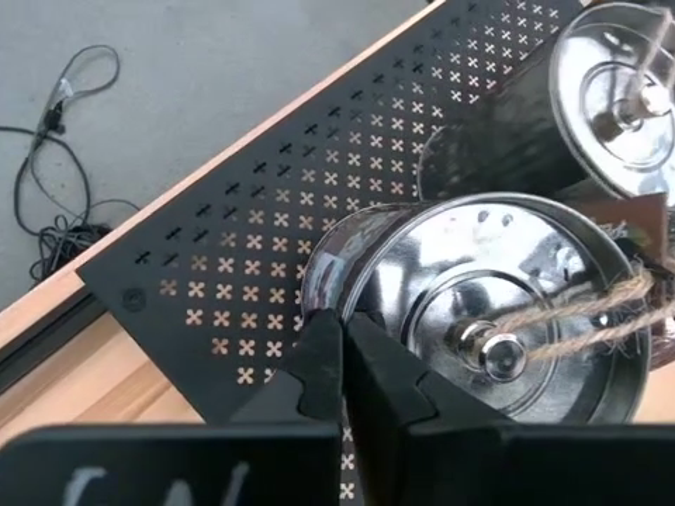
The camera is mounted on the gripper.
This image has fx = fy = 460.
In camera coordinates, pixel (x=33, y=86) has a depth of 1.04 metres.
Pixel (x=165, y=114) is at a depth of 1.14 metres.
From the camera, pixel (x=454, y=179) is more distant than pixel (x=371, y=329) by 0.11 metres.
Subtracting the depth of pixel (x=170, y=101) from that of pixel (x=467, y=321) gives -1.04 metres.
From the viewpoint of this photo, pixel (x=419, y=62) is 0.24 metres away.
